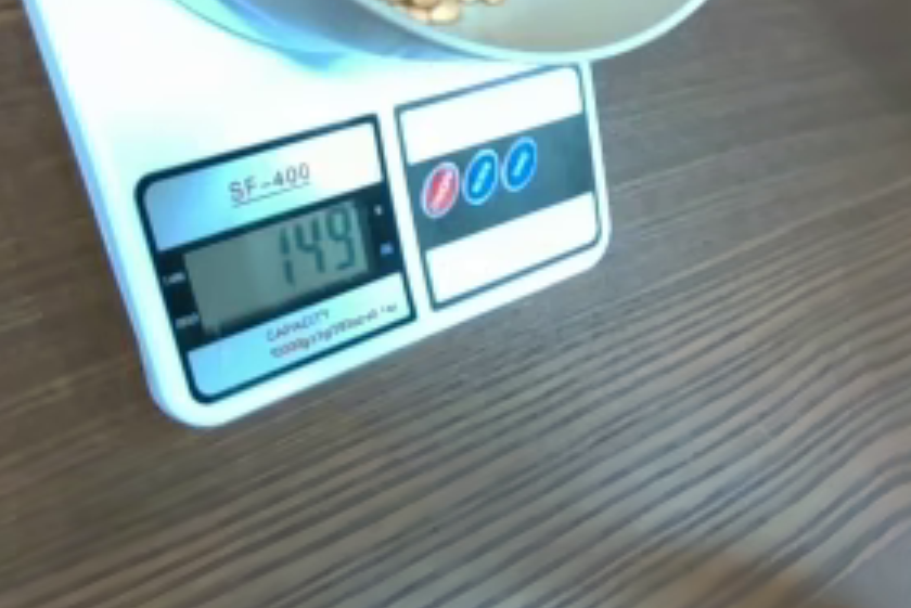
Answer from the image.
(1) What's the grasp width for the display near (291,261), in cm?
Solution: 2.0 cm
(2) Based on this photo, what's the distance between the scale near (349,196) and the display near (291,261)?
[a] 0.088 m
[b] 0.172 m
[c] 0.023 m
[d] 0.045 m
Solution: [c] 0.023 m
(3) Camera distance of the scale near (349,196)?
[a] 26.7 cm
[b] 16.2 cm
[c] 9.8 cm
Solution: [a] 26.7 cm
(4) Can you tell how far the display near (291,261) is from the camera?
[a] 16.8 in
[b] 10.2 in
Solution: [b] 10.2 in
